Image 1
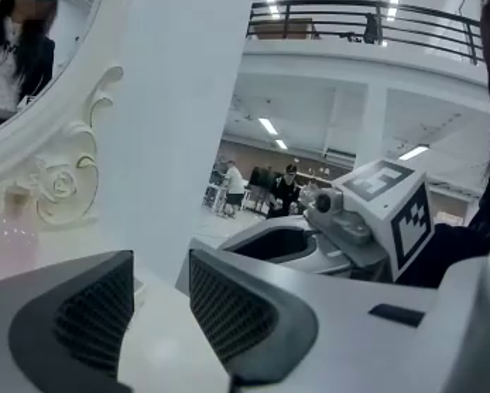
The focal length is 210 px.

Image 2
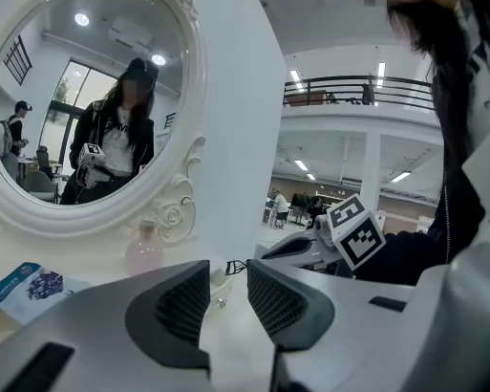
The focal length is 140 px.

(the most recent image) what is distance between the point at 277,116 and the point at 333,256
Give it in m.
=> 0.90 m.
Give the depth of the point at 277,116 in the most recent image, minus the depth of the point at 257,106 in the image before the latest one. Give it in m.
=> -3.41 m.
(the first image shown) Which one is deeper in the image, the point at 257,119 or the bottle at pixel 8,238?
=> The point at 257,119.
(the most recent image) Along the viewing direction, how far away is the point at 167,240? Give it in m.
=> 0.35 m.
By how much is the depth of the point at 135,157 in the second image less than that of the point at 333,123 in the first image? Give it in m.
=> 3.84 m.
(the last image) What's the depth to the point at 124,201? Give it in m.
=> 0.24 m.
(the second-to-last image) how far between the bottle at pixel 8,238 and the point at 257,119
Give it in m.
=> 4.82 m.
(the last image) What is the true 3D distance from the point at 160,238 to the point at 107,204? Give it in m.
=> 0.16 m.
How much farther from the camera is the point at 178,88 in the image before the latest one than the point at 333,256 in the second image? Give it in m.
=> 0.31 m.
